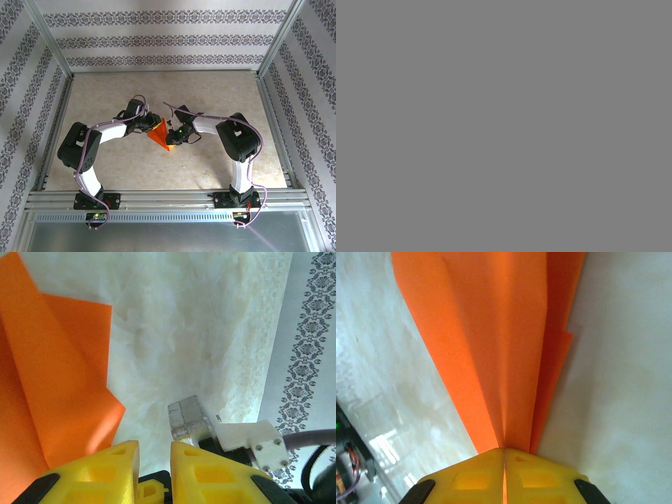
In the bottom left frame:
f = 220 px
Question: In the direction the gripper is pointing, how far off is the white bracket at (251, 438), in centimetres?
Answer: about 1.6 centimetres

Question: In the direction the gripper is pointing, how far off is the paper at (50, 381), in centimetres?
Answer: about 3.4 centimetres

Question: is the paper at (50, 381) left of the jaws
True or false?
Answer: true

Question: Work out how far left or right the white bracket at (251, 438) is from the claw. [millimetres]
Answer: right: 49 millimetres

